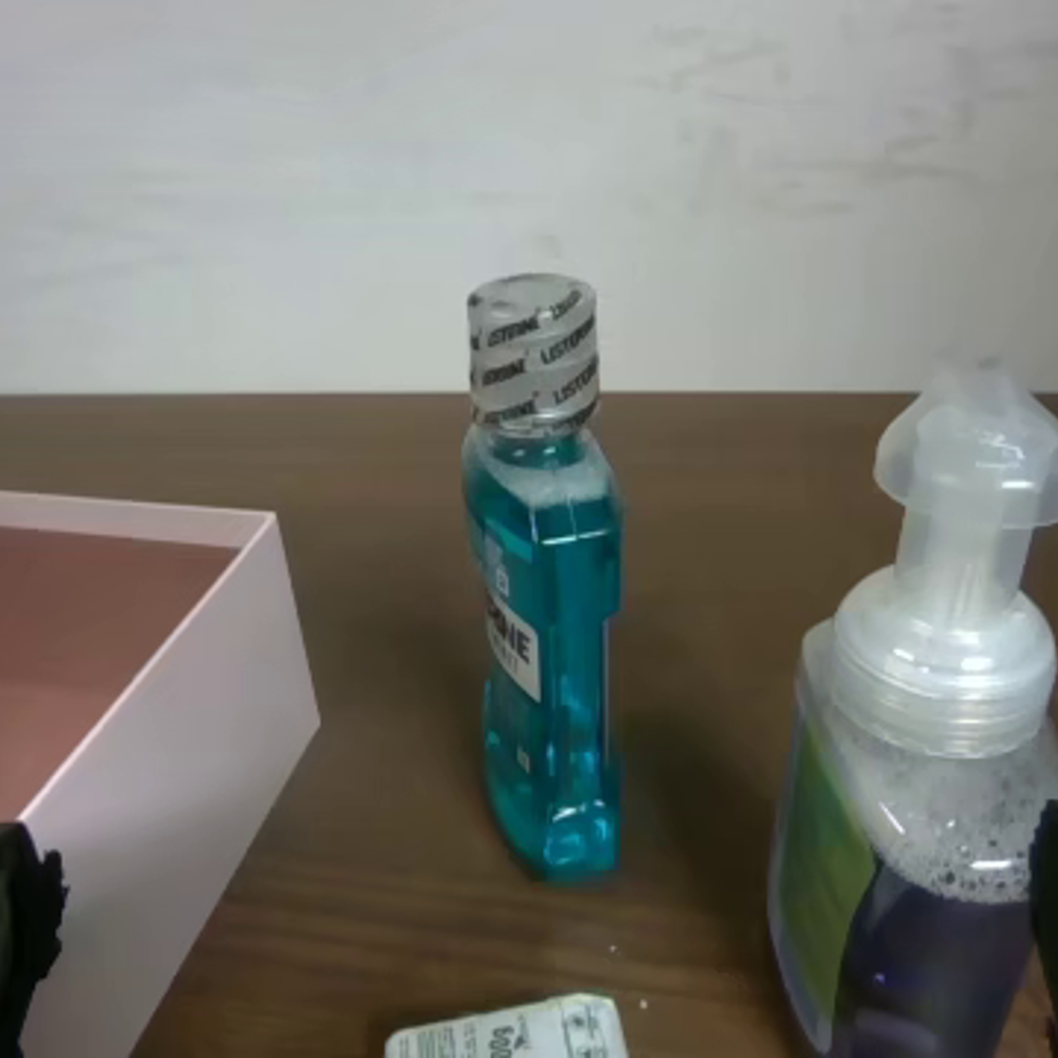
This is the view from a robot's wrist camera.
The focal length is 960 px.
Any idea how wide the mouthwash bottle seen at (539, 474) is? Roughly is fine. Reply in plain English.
The mouthwash bottle seen at (539, 474): about 4 centimeters.

